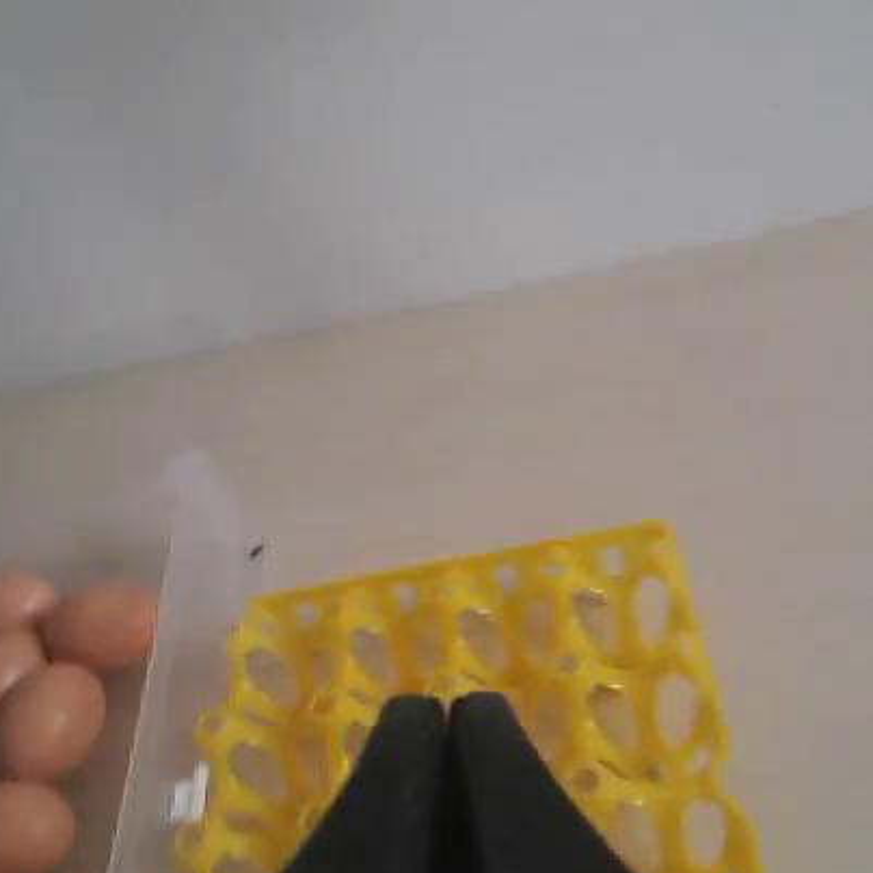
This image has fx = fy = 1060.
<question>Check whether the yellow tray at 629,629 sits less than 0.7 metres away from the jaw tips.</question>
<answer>Yes</answer>
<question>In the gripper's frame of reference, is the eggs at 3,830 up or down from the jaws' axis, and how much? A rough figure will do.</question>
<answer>Down: 20 centimetres</answer>
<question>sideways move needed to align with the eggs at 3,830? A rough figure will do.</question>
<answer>Left: 16 centimetres</answer>
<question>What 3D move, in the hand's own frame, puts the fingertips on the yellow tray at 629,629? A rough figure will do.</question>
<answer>Right: 8 centimetres, then down: 13 centimetres, then forward: 27 centimetres</answer>
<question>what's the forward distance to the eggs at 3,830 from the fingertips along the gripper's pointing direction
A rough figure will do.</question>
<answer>24 centimetres</answer>
